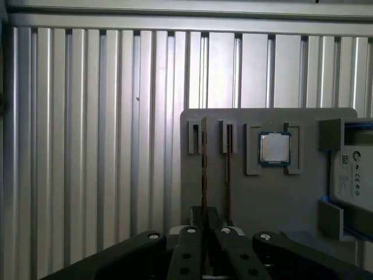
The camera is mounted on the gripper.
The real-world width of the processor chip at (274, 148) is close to 35 mm.
